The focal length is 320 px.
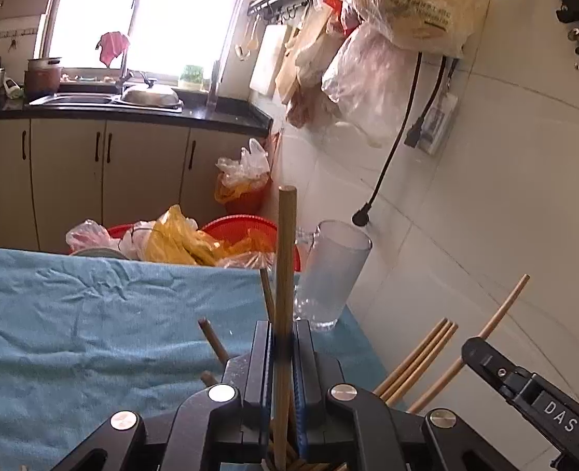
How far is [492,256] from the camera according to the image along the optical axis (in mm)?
399

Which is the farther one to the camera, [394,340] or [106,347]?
[394,340]

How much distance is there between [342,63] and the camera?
0.55 m

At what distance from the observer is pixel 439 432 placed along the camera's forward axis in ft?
0.18

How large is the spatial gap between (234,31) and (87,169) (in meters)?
1.07

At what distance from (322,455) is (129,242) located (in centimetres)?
82.3

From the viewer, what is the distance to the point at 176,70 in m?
1.59

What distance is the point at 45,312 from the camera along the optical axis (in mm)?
321

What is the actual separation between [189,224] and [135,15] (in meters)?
1.46

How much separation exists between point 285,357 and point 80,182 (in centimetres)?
143.2

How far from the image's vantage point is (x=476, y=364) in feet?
0.54

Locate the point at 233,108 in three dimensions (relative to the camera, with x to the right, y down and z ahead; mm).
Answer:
(-300, -693, 1623)

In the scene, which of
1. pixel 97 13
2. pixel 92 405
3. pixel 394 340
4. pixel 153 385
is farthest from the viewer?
pixel 97 13

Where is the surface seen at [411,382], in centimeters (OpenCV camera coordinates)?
(9.3, 11.0, 20.9)

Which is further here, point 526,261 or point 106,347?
point 526,261

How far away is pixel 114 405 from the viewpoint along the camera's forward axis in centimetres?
26.1

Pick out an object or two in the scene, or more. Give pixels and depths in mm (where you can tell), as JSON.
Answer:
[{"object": "tabletop", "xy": [42, 348], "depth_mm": 276}, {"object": "tiled wall", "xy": [519, 213], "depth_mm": 359}, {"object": "glass mug", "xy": [333, 283]}]

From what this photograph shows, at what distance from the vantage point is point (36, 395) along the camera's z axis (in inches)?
8.86
